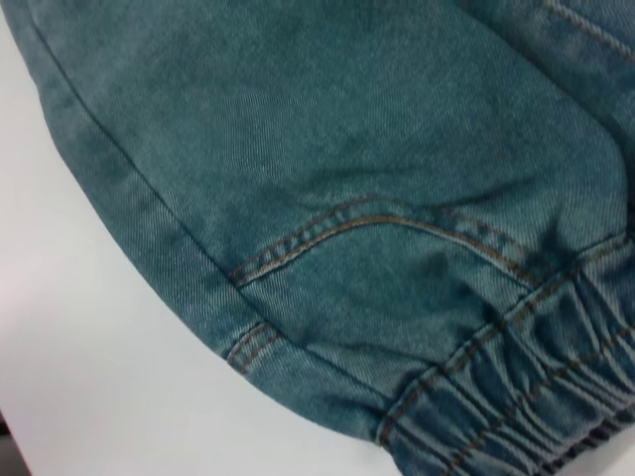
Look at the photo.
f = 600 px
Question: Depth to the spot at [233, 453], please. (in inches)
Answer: Approximately 9.1 in.

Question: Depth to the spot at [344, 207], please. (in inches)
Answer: Approximately 9.0 in.

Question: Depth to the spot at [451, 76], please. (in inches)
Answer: Approximately 8.4 in.

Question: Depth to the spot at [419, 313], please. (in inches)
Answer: Approximately 8.4 in.

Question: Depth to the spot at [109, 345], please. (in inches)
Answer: Approximately 10.1 in.

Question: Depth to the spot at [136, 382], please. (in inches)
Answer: Approximately 9.8 in.

